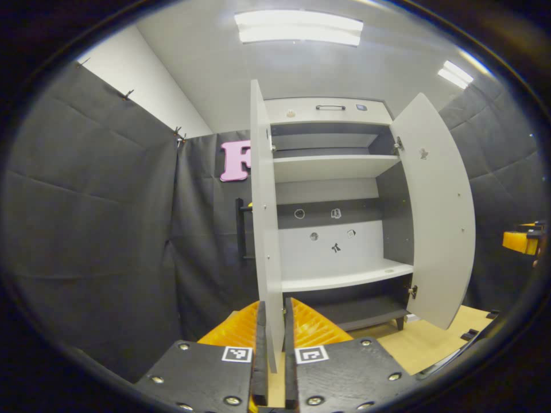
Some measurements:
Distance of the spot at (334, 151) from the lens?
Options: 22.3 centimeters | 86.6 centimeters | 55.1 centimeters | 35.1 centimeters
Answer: 86.6 centimeters
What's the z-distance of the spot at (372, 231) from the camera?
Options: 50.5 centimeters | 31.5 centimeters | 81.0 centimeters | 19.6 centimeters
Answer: 81.0 centimeters
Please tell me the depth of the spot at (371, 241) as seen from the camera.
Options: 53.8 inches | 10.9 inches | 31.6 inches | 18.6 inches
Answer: 31.6 inches
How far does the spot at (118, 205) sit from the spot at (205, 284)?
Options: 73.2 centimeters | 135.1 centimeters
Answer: 73.2 centimeters
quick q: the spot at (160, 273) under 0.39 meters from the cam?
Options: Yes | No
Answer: No
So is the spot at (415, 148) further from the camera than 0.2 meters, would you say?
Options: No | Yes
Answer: Yes
